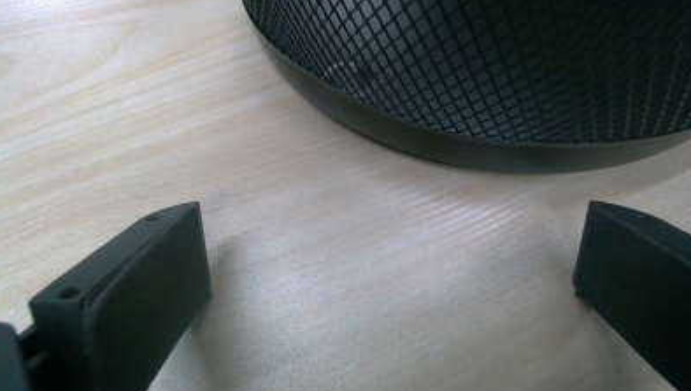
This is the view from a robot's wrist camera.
depth to the surface at (616, 181): 12cm
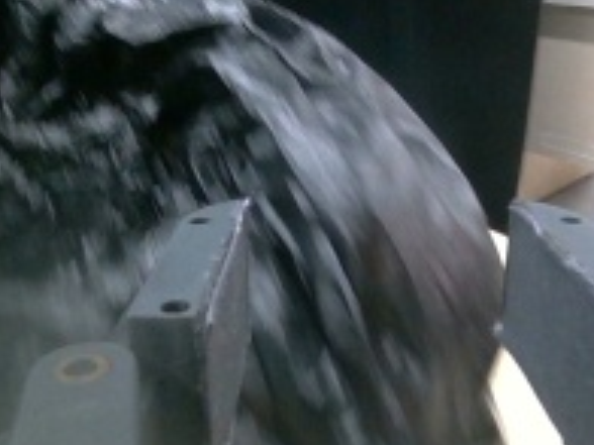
depth to the surface at (580, 22): 162cm
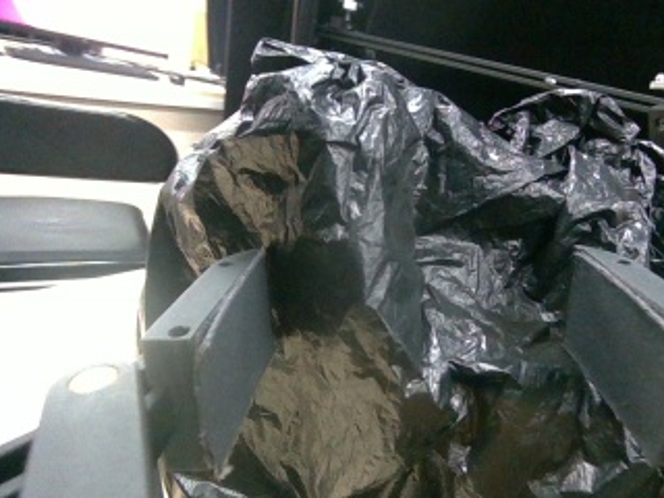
depth to the surface at (96, 335): 49cm
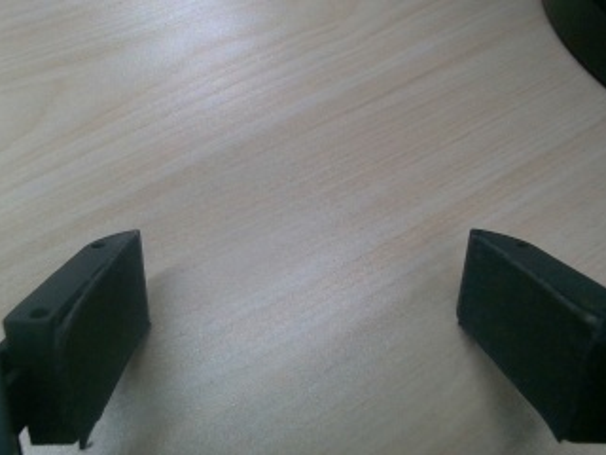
depth to the surface at (48, 93): 14cm
